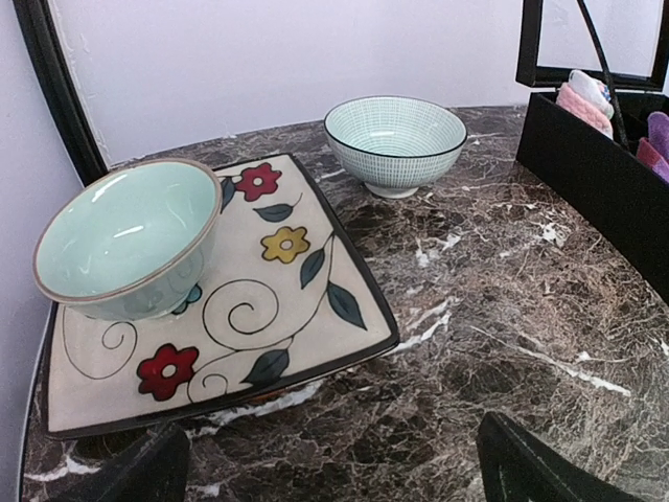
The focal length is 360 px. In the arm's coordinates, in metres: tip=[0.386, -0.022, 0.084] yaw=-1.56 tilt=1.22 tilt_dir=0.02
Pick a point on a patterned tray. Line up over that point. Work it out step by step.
Patterned tray: pixel (286, 309)
Going straight down, the gripper lands at: (339, 482)
Offset right in the image ≈ -0.028 m
Offset up in the image ≈ 0.096 m
Image right, in the arm's axes = (cos(yaw), sin(yaw)) = (cos(-1.56), sin(-1.56)) = (0.011, -1.000)
Image up, in the arm's axes = (-sin(yaw), cos(yaw)) = (1.000, 0.011)
Move = offset right · image right + offset up · image up = -0.028 · (0.011, -1.000) + 0.096 · (1.000, 0.011) = (0.096, 0.029) m
Target = tip + move = (0.386, -0.022) + (0.096, 0.029) = (0.482, 0.007) m
Length of the move = √(0.096² + 0.029²) = 0.100 m
Lined up to begin with (within 0.02 m)? 0.100 ≥ 0.02, so no
